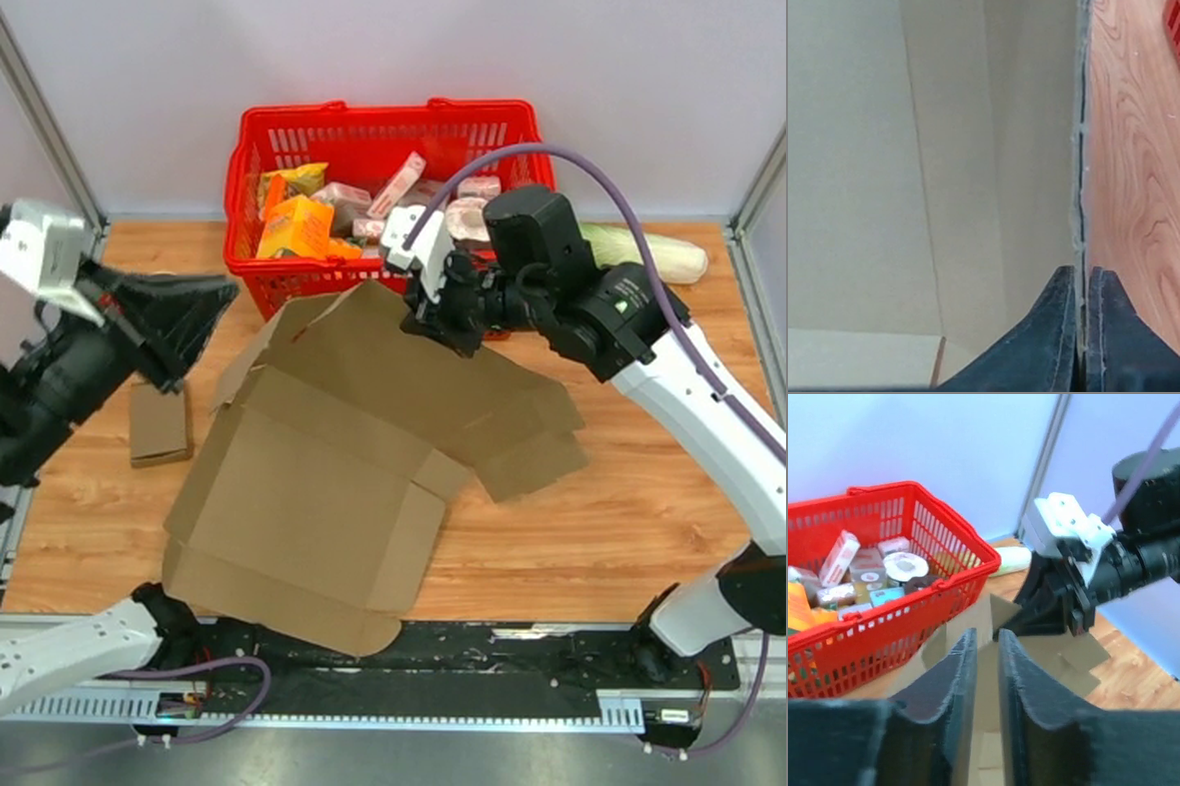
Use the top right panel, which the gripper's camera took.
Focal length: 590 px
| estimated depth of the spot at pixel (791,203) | 37.6 centimetres |
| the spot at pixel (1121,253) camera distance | 47.9 centimetres |
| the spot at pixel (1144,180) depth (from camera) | 49.1 centimetres |
